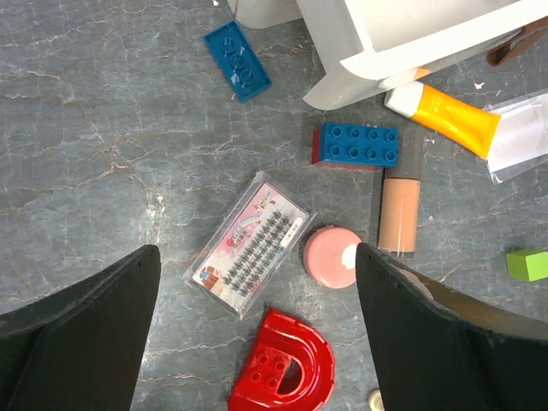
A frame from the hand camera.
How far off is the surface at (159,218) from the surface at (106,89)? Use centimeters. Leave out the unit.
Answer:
12
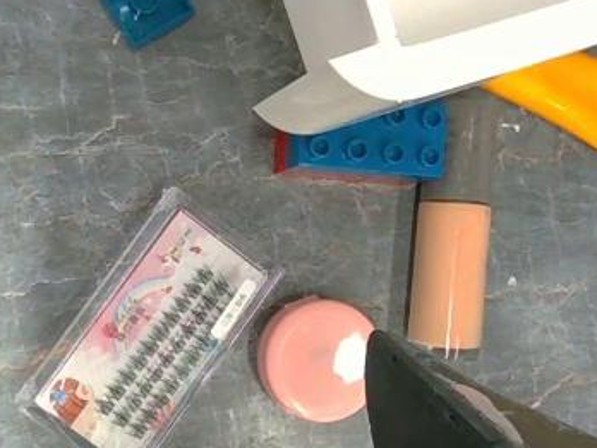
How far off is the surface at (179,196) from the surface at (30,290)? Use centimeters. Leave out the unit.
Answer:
8
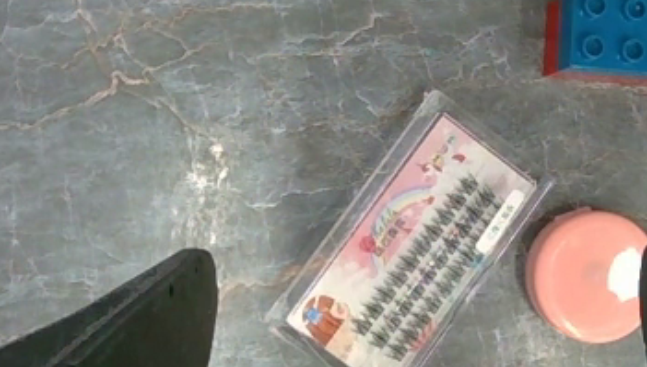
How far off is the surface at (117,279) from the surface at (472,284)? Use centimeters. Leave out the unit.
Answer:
14
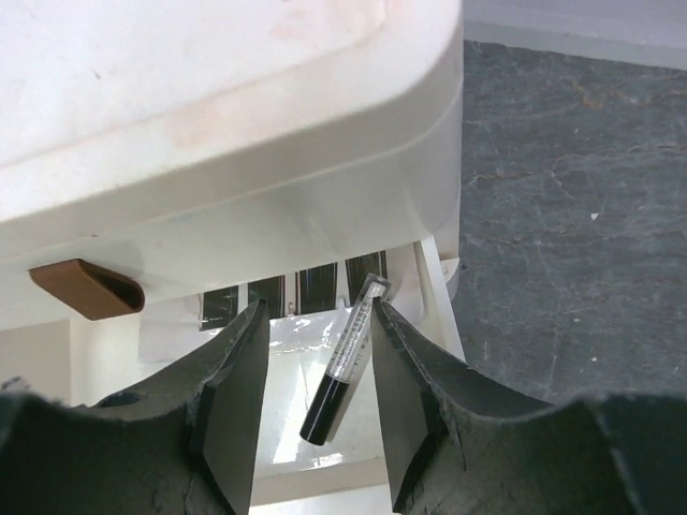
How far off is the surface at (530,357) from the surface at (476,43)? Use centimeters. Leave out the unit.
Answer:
25
